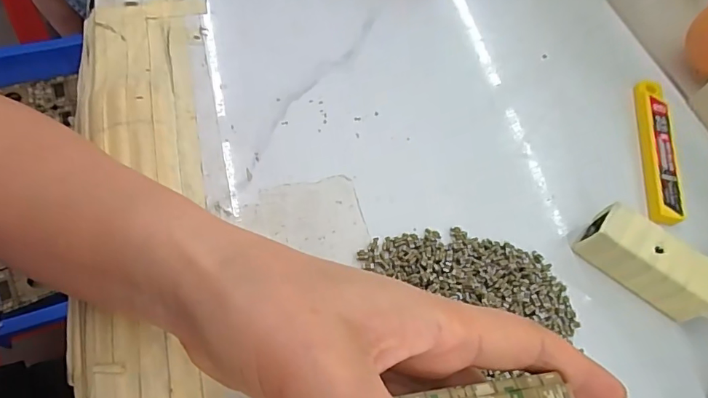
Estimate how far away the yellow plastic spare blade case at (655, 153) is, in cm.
28.1
